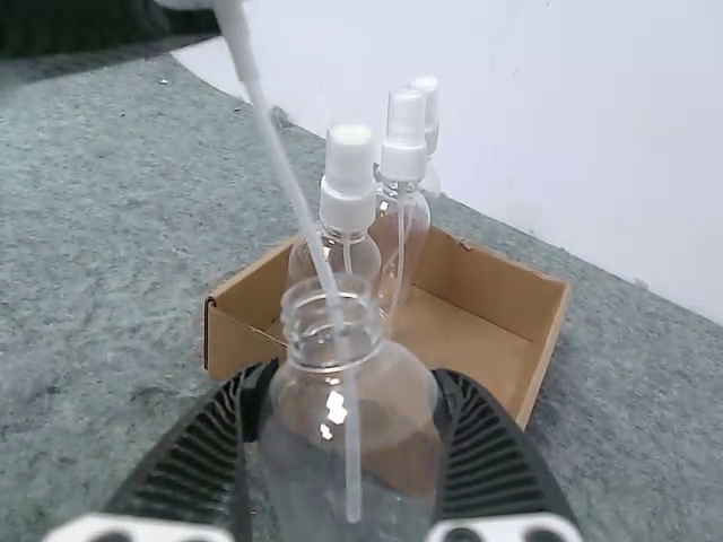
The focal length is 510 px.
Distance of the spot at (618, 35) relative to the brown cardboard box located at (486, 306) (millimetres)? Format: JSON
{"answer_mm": 224}

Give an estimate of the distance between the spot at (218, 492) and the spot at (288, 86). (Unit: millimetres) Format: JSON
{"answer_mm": 531}

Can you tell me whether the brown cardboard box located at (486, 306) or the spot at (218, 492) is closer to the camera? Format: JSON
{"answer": "spot at (218, 492)"}

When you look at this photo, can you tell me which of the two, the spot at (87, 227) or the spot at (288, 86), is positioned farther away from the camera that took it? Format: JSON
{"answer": "spot at (288, 86)"}

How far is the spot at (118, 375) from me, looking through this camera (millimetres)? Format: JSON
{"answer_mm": 248}

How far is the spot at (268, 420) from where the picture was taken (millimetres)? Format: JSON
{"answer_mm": 114}

